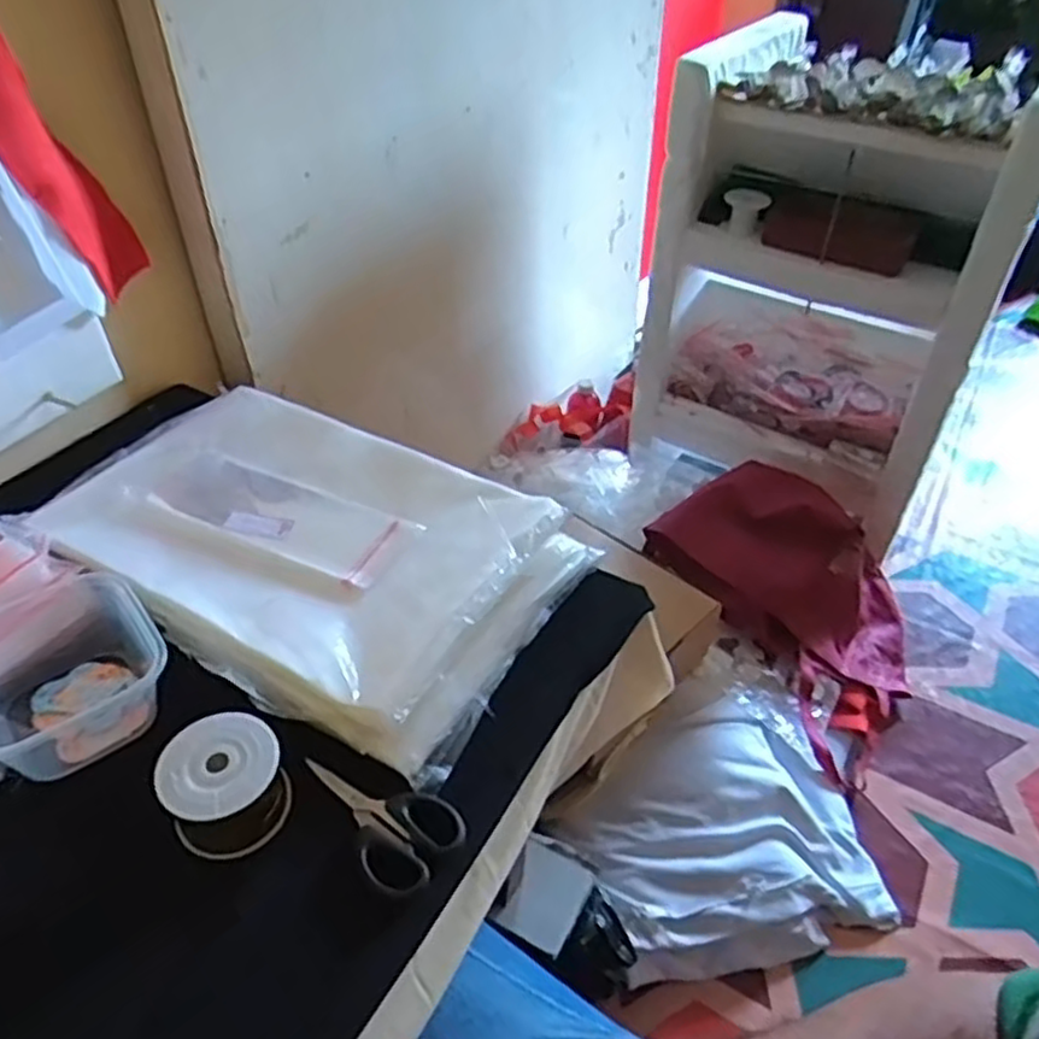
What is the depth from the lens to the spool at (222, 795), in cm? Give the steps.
Edges: (221, 712), (221, 861)
Real span across the view ≈ 8.9 cm
Span in pixels = 861 - 712 = 149 px
Focal length ≈ 810 px
Depth = focal length × real span / span in pixels = 810 × 8.9 / 149 = 48.4 cm
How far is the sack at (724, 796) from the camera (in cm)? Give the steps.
Edges: (681, 683), (819, 953)
Real span across the view ≈ 38.2 cm
Span in pixels = √((819 - 681)² + (953 - 683)²) = 303 px
Depth = focal length × real span / span in pixels = 810 × 38.2 / 303 = 102.1 cm
